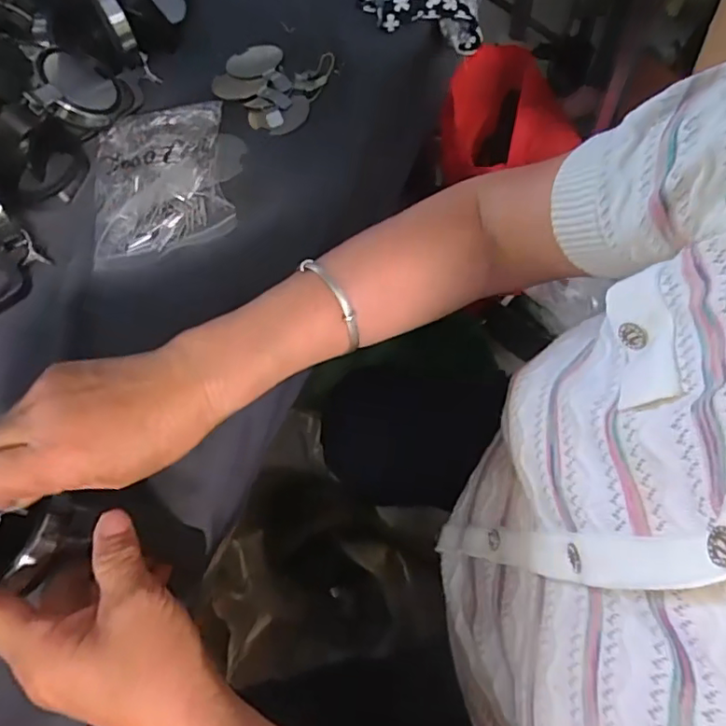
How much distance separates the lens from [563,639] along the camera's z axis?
0.267 meters

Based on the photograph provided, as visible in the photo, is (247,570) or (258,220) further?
(247,570)

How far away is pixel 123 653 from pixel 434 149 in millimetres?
529

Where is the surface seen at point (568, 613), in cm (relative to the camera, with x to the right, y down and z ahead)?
(9.4, 11.4, 27.0)

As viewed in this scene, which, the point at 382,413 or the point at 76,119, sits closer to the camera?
the point at 76,119

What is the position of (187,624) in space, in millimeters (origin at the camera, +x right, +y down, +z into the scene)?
(-84, 124, 282)

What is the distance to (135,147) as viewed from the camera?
18.06 inches

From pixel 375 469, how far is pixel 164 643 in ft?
1.187

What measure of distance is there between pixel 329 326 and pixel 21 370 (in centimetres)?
25.5

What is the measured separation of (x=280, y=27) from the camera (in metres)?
0.541

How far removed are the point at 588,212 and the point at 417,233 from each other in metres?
0.101

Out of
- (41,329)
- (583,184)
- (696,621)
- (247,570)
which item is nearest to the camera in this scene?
(696,621)

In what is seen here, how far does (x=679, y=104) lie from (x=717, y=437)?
0.157 meters

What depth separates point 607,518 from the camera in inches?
9.57

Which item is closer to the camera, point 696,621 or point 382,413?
point 696,621

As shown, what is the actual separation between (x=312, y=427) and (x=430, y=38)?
45.7cm

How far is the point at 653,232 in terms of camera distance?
25.5 centimetres

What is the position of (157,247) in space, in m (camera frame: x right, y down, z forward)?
(-0.163, -0.092, 0.442)

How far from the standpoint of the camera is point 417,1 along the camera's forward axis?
51.6cm

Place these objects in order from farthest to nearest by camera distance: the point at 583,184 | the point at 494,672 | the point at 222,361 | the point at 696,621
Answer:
the point at 494,672 > the point at 222,361 > the point at 583,184 > the point at 696,621

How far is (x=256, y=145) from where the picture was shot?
1.582ft

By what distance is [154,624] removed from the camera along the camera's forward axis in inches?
10.83

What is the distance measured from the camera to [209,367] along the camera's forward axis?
30.8 cm
